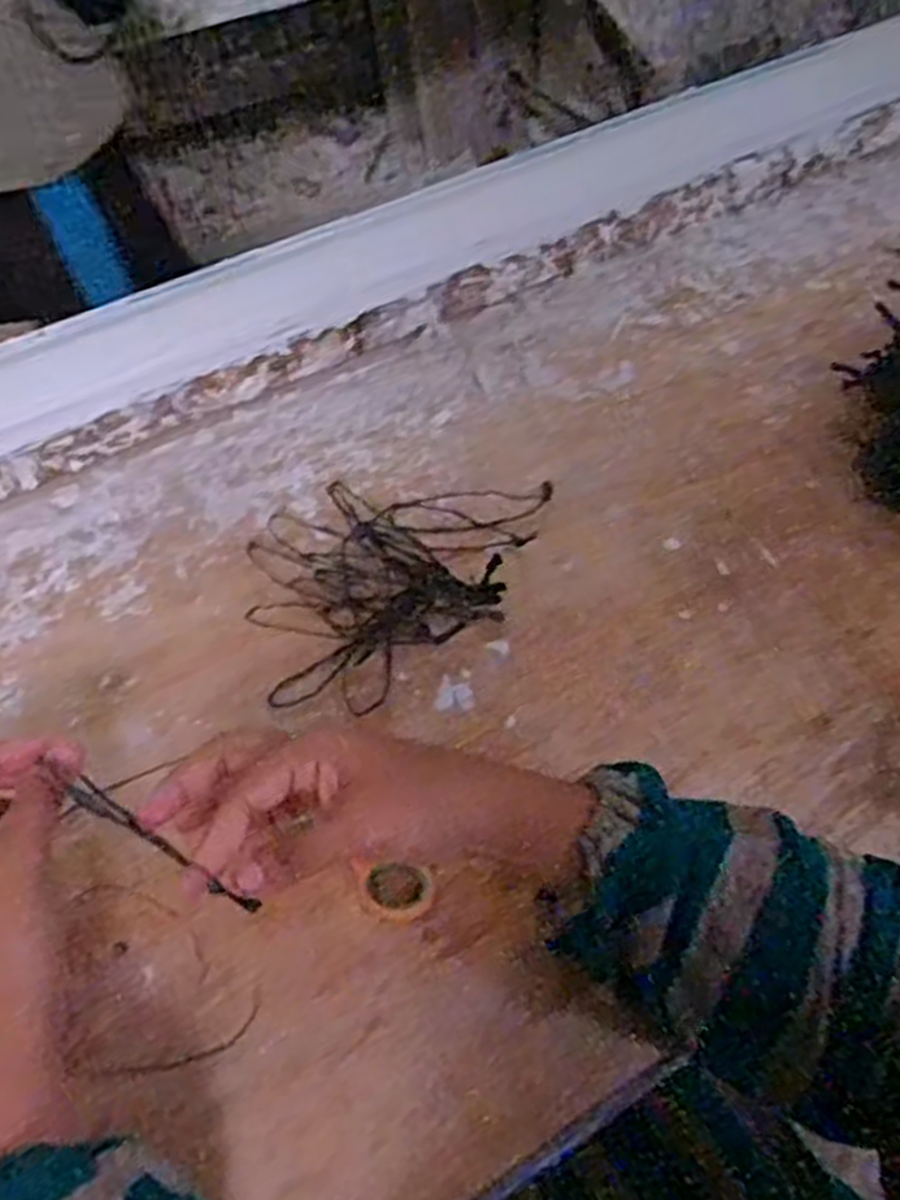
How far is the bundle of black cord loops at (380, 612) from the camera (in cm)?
57.8
